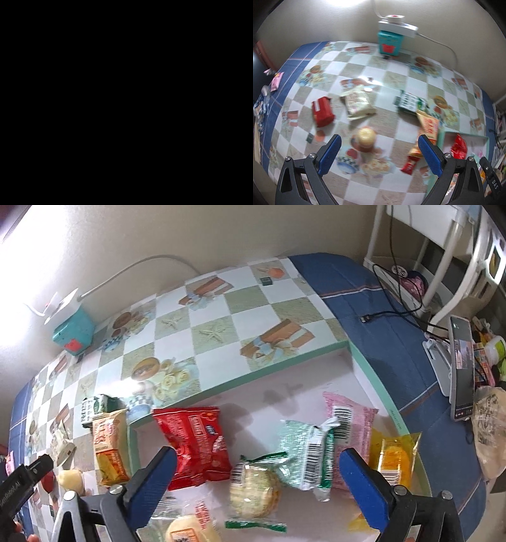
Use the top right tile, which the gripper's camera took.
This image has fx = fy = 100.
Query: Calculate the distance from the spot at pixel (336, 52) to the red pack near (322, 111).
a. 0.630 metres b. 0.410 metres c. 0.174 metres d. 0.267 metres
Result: d
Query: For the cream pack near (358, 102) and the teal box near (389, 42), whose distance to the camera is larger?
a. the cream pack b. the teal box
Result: b
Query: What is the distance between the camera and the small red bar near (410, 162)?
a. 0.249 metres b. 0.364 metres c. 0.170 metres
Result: c
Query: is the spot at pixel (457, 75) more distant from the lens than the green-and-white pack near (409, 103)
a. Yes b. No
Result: a
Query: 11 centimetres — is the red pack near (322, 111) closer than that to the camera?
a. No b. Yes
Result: a
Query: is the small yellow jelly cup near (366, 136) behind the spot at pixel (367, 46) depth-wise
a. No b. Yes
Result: a
